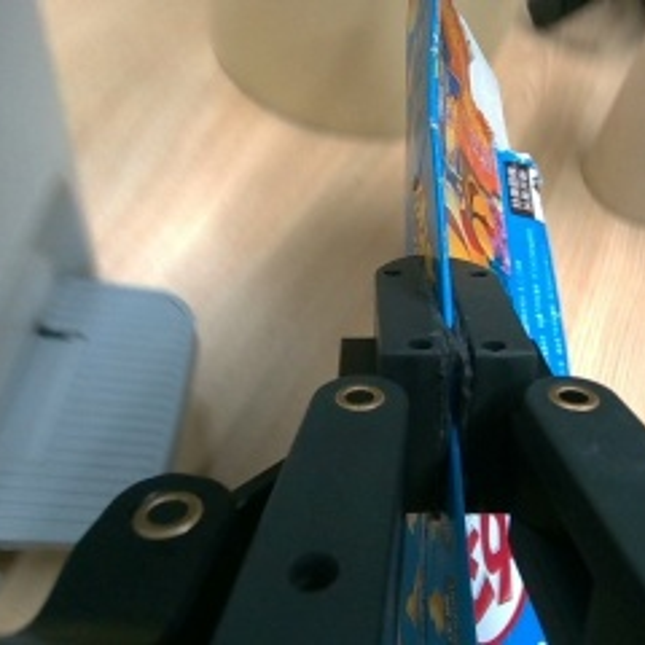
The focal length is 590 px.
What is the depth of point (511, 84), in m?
0.310
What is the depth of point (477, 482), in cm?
8.8
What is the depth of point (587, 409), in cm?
7.6
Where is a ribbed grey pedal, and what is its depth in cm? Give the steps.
Position in the image: (73, 404)
Endpoints: (43, 544), (128, 289)
Size in the image = √((128 − 43)² + (544 − 289)²) = 269 px
Actual size ≈ 6.4 cm
Distance = focal length × actual size / size in the image = 590 × 6.4 / 269 = 14.0 cm
